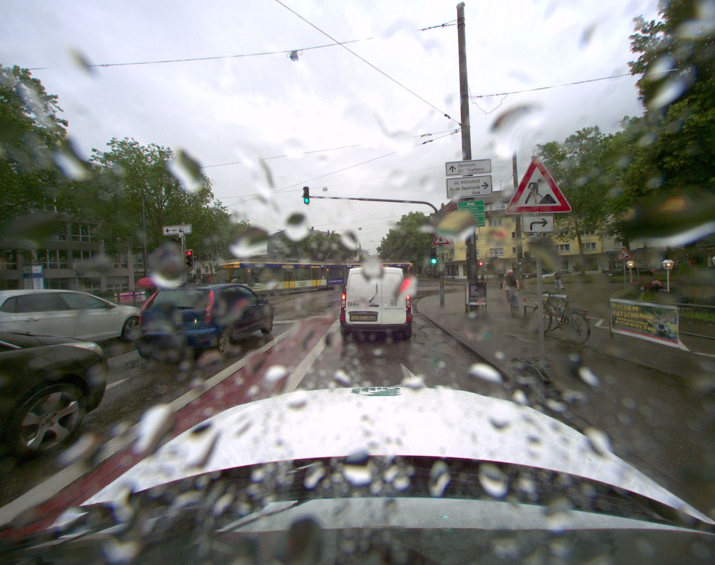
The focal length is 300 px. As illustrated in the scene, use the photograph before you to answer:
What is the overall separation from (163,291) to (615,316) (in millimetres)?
8302

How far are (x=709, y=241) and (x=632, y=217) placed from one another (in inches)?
214

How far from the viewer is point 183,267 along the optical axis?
18.7ft

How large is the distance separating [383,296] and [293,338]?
2.56 metres

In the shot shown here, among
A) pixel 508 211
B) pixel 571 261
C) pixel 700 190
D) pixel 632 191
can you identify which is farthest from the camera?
pixel 571 261

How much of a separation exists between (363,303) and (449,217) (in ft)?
21.3

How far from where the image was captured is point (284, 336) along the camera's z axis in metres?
7.86

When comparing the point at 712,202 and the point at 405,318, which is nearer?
the point at 405,318

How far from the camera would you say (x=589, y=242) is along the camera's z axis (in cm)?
4915

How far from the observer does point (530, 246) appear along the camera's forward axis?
170 ft

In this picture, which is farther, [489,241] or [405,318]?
[489,241]

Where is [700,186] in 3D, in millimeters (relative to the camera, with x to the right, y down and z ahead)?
(15603, -4298, 12651)

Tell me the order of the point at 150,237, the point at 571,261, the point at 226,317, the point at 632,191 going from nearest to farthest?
1. the point at 226,317
2. the point at 632,191
3. the point at 150,237
4. the point at 571,261

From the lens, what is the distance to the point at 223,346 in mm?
5978

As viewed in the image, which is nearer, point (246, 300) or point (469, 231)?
point (246, 300)

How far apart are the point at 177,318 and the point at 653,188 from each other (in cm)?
2110

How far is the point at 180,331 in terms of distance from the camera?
571 cm

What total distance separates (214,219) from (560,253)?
2319 inches

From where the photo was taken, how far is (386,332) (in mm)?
7345

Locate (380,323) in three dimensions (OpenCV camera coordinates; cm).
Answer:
(55, 93, 694)

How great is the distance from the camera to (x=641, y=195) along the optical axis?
15.7m

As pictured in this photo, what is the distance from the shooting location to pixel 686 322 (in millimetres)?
9808

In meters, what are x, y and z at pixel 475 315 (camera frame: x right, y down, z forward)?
(4.54, 1.27, 11.25)
